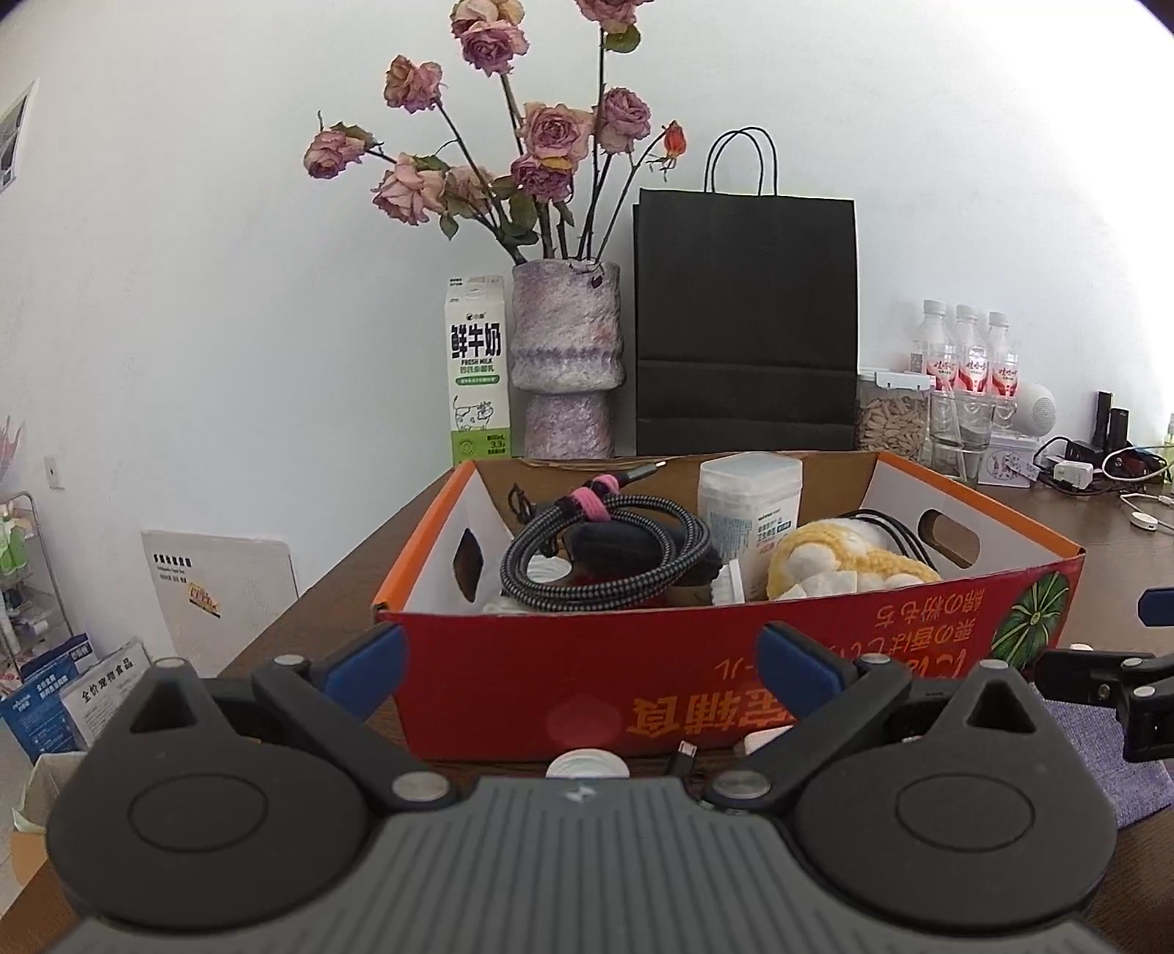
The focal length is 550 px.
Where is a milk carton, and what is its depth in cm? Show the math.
Position in the image: (475, 306)
Edge pixels: (449, 370), (507, 368)
Size in pixels = √((507 - 449)² + (370 - 368)²) = 58 px
Actual size ≈ 6.9 cm
Distance = focal length × actual size / size in pixels = 550 × 6.9 / 58 = 65.4 cm
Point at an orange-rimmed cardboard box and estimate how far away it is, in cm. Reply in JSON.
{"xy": [633, 680], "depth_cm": 18.5}
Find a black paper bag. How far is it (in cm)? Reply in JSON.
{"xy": [743, 282], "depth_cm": 56.5}
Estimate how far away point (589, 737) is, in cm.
19.4
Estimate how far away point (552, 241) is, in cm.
55.6
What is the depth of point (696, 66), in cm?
57.6
